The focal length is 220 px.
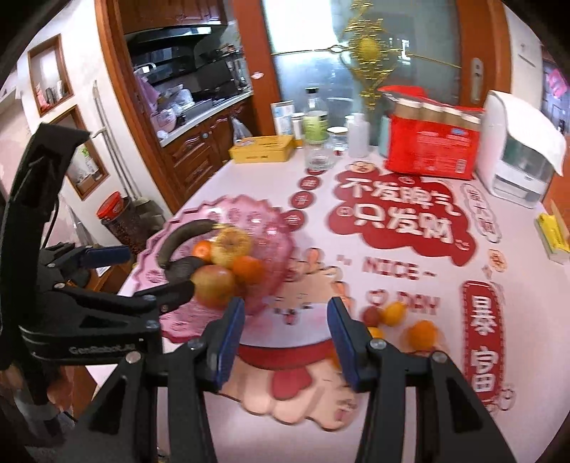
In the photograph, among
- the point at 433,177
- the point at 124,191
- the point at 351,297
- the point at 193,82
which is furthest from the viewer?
the point at 193,82

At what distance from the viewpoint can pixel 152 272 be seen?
0.329m

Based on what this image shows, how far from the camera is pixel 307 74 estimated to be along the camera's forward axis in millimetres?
544

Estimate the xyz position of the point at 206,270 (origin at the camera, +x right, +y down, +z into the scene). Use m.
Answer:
(-0.109, 0.035, 0.285)

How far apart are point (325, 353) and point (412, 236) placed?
0.260 metres

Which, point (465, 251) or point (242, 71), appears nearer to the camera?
point (465, 251)

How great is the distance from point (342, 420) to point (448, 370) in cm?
21.1

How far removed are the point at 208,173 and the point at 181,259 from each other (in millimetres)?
1430

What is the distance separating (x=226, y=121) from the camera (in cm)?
161.0

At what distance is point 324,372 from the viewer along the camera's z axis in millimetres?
237

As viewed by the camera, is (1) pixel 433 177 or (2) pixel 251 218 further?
(1) pixel 433 177

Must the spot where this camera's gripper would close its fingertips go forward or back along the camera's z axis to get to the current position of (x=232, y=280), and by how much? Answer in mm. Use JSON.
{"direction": "forward", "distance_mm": 162}

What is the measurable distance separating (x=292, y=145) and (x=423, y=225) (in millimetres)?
448

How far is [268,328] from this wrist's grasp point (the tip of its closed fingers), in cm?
18.1

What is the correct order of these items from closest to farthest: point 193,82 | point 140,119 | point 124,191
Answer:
1. point 140,119
2. point 124,191
3. point 193,82

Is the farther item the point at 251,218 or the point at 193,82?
the point at 193,82

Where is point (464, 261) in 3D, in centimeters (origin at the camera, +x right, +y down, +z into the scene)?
(32.4, 2.9, 29.8)

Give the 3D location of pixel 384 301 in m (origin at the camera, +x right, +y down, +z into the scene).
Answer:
(0.143, 0.082, 0.288)

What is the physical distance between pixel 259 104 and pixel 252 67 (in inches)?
5.67

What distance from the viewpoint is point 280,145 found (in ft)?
1.907

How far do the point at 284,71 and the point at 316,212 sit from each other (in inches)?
20.75

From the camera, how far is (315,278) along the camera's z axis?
1.093ft

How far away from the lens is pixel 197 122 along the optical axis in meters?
1.304

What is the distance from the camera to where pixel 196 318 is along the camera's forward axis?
0.285 metres

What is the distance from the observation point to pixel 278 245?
1.073ft

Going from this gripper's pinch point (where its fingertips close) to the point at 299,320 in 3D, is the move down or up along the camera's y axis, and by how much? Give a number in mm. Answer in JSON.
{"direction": "down", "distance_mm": 68}

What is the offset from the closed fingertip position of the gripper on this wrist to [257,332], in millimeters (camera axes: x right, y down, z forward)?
(-41, 86, 158)
